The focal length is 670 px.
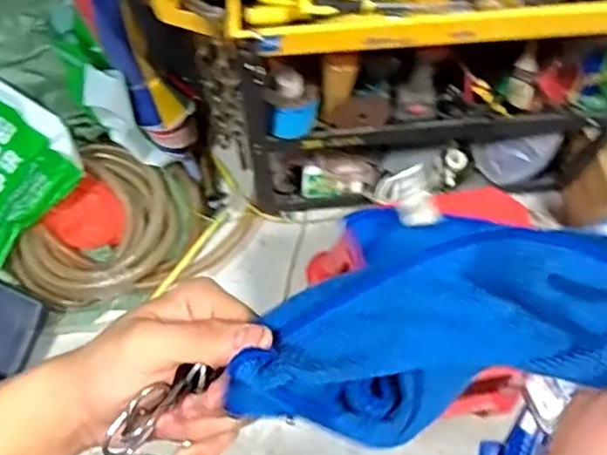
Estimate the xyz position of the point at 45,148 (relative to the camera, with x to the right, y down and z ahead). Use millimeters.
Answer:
(-590, -181, 1511)

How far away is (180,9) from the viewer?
34.45 inches

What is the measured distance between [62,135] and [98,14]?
1.268 ft

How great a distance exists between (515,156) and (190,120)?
0.719 m

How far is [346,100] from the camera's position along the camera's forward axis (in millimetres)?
1198

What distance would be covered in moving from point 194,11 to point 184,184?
0.789 meters

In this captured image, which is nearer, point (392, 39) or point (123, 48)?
point (392, 39)

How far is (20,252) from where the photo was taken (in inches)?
59.58

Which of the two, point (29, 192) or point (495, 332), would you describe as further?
point (29, 192)

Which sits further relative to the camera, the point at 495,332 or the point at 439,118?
the point at 439,118

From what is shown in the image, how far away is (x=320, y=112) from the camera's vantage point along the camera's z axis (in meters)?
1.211

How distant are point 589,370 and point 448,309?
58 millimetres

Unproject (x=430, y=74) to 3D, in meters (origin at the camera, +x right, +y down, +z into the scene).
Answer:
(0.221, -0.269, 1.182)

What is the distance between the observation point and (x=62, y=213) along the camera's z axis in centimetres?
157.5

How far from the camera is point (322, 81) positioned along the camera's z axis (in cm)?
114.1

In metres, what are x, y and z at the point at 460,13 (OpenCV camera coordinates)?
(0.218, -0.298, 0.937)

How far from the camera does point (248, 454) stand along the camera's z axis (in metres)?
1.476

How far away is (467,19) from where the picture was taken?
36.67 inches

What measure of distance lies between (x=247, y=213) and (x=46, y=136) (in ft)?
1.630

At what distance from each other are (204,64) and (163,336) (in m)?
0.814

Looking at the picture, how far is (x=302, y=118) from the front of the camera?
118.6 centimetres

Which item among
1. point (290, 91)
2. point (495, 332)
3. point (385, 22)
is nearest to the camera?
point (495, 332)

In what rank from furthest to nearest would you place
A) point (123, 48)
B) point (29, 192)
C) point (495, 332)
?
point (29, 192), point (123, 48), point (495, 332)
